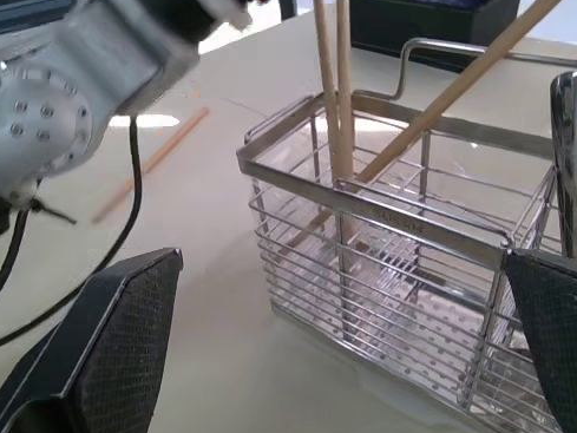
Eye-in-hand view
| sensor-to-spot at (476, 394) distance | 242 mm |
| range to the spot at (183, 60) | 242 mm |
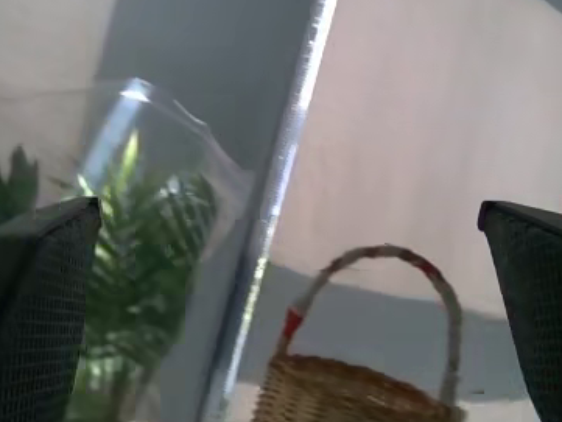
| sensor-to-spot at (514, 273) distance | 98 mm |
| range to the spot at (354, 21) | 931 mm |
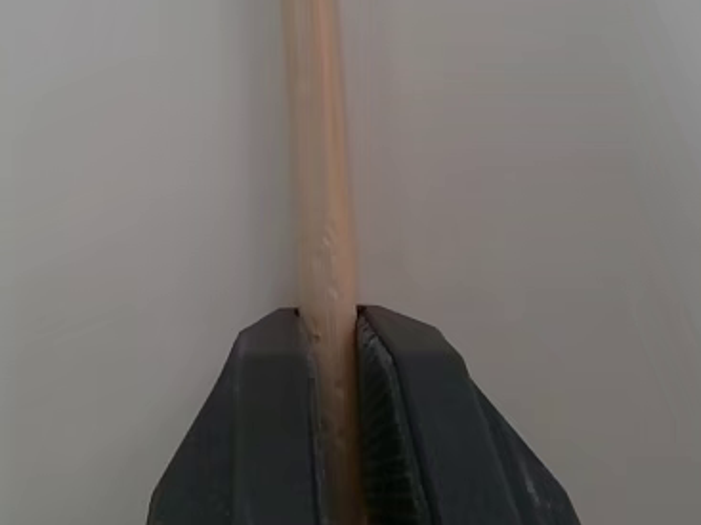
| sensor-to-wooden chopstick near (308, 100) distance | 101 mm |
| range to the spot at (386, 212) | 107 mm |
